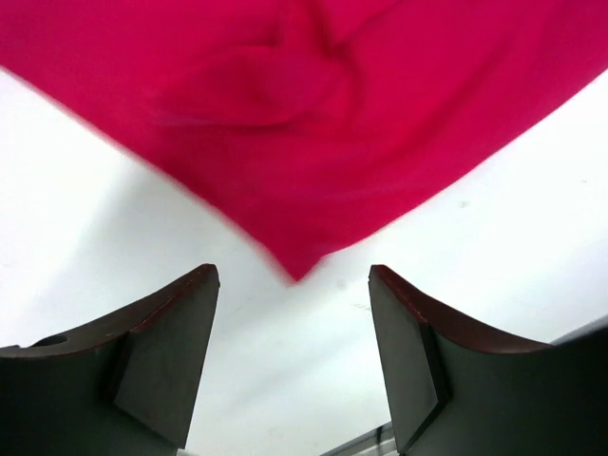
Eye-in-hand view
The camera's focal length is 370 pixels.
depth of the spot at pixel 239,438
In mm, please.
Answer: 361 mm.
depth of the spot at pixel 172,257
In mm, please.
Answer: 252 mm.
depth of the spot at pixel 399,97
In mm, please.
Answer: 191 mm.
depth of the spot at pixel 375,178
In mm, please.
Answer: 213 mm.
